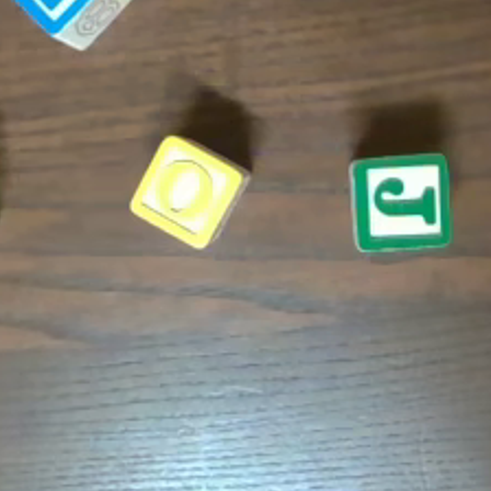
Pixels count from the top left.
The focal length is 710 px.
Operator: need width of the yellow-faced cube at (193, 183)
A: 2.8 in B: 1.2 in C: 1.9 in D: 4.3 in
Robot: B
